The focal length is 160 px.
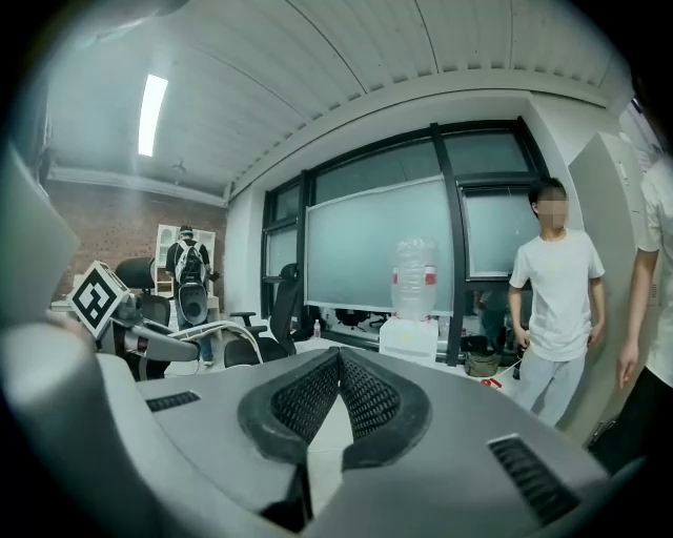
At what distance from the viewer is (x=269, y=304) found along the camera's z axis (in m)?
2.50

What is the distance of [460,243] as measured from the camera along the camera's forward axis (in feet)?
3.46

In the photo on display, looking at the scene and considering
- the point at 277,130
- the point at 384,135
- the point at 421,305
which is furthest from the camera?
the point at 277,130

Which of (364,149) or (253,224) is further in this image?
(253,224)

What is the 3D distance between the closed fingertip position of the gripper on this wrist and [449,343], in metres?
1.43

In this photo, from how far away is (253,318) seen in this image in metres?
2.31

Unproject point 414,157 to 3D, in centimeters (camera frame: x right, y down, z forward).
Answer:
(73.7, -113.4, 132.7)

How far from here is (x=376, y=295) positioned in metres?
1.51

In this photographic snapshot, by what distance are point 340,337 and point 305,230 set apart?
135.8 cm

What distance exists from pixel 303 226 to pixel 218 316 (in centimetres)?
208.1

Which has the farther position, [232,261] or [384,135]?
[232,261]

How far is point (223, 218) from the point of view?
8.776 feet

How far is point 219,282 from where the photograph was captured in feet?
8.59

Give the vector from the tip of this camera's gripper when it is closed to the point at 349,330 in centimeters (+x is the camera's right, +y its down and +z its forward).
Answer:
(9.8, 65.0, 164.8)

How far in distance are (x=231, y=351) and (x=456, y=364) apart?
1893mm

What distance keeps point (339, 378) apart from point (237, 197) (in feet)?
11.46

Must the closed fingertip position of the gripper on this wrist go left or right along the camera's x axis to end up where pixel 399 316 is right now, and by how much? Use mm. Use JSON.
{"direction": "right", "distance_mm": 342}

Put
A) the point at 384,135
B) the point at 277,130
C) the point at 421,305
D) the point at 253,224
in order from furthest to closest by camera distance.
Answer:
the point at 253,224 > the point at 277,130 > the point at 384,135 > the point at 421,305

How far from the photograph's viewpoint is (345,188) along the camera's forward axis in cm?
175.1

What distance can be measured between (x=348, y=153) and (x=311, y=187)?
660 mm

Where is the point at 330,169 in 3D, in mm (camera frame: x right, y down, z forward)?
(-142, -1295, 1865)

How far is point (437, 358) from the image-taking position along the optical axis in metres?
1.15

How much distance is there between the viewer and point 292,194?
7.430 feet

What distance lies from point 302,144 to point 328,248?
1292 millimetres

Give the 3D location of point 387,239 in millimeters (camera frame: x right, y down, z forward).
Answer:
(434, -287, 1460)

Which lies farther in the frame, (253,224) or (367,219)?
(253,224)

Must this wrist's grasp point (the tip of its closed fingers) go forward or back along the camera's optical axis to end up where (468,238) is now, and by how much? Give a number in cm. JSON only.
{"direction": "forward", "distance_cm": 92.6}
